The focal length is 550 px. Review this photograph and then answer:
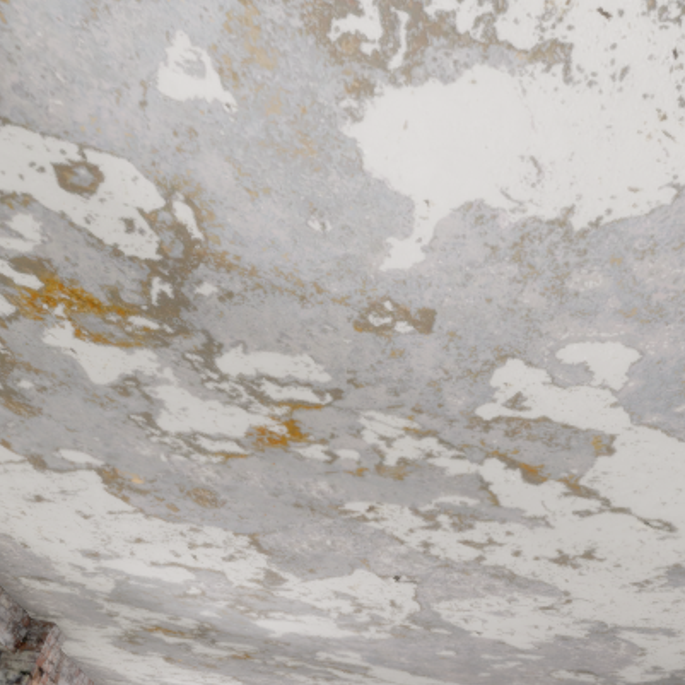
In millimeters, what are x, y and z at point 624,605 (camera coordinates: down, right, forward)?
(1626, 1757, 3310)

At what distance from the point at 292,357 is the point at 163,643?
5068mm

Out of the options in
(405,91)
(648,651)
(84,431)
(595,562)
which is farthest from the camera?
(648,651)

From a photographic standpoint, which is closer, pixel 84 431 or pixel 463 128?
pixel 463 128

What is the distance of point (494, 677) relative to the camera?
514cm

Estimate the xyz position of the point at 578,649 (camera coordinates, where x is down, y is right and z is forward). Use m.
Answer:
(2.36, 1.83, 4.14)

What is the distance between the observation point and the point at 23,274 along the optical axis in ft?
5.93

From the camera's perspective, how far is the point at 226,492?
284 cm

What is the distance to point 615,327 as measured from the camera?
1587mm

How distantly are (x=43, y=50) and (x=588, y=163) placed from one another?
1245 mm

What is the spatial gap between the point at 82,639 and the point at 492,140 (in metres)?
6.75

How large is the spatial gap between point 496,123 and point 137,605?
4871mm

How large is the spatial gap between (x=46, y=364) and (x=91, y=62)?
1.31 meters

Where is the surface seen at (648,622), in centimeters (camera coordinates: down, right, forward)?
(183, 201, 349)

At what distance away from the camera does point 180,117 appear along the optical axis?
1304mm

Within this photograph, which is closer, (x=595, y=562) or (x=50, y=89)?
(x=50, y=89)

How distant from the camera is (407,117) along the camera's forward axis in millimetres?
1209

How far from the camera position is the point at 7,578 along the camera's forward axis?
457 centimetres

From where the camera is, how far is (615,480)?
2.24m

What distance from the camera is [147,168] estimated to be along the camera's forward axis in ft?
4.68

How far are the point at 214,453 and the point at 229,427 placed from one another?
0.26 meters

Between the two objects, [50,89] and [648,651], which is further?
[648,651]

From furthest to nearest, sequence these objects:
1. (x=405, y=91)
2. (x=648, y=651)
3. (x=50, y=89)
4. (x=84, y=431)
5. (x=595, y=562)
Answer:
(x=648, y=651)
(x=595, y=562)
(x=84, y=431)
(x=50, y=89)
(x=405, y=91)
